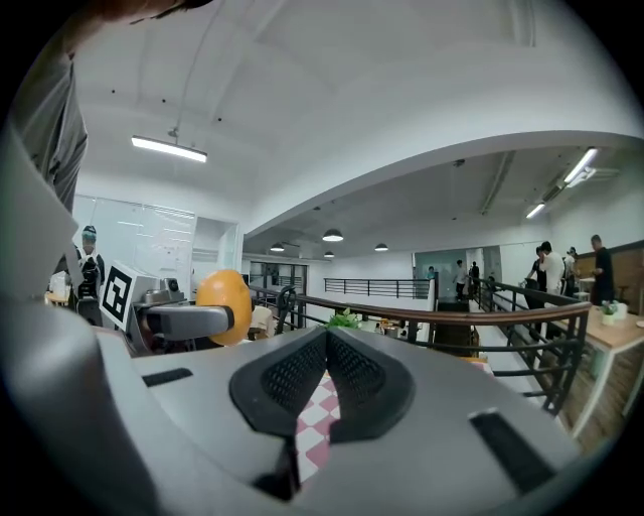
Input: I want to know how far the surface at [263, 228] is from the camera. Measure in feet. Number only.
Output: 9.4
Input: how far away is the surface at [276, 246] from the camera in this shot
Measure in feet. Number only.
Output: 18.4
Input: How far is the surface at [240, 198] from me, looking through this camera? Measure in feet. Number only.
Output: 10.4
Input: Is the distance from the camera to the surface at [406, 194] greater than the distance to the surface at [345, 180]? Write 1 for yes and 0 for no.
Output: 1
Input: Checking: how far is the surface at [286, 230] from the surface at [240, 198]? Measure in feet. Number only.
Output: 11.0
Input: How far is the surface at [286, 230] from me, looking through this camera? Measure in feet. Number only.
Output: 21.3
